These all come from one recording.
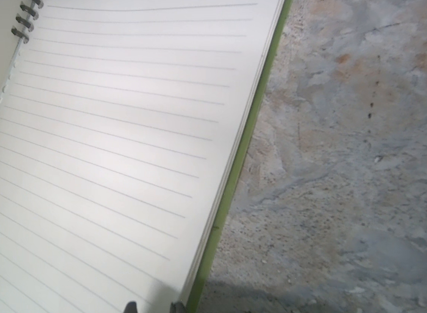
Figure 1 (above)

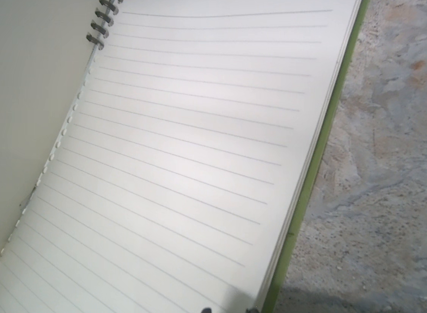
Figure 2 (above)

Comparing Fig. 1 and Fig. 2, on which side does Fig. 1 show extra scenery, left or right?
right
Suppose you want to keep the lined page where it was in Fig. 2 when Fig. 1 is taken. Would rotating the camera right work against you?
yes
